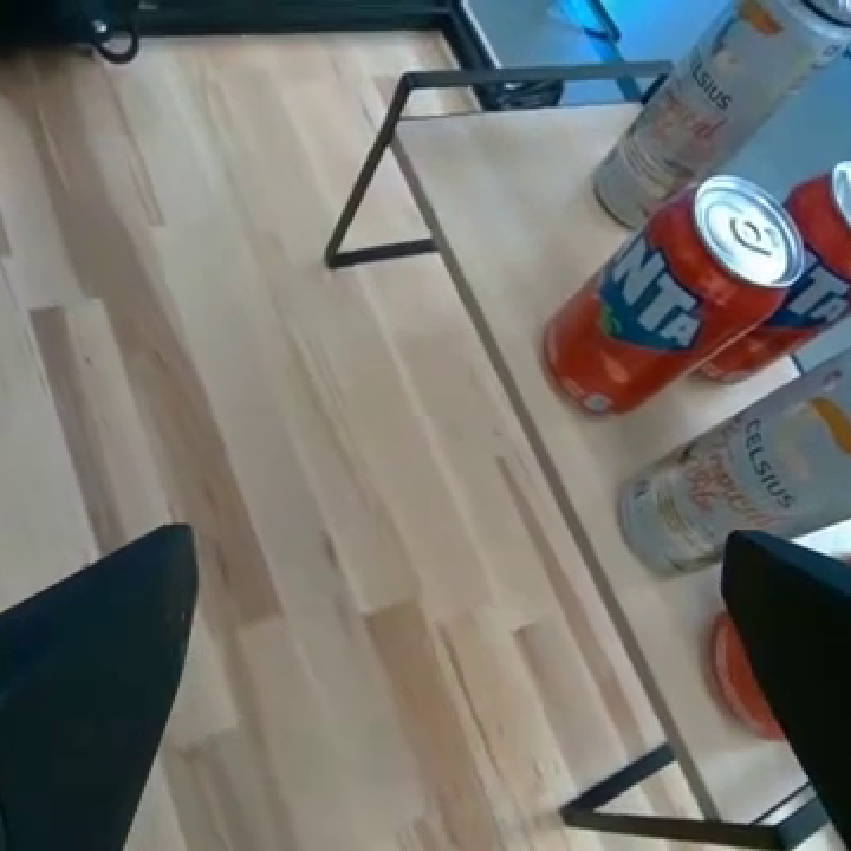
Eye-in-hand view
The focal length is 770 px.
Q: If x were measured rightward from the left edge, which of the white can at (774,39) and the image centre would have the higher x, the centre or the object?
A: the object
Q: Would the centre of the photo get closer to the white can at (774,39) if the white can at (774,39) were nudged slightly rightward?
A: no
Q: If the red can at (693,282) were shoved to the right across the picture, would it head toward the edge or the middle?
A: the edge
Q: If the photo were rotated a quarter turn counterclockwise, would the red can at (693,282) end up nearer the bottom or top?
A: top
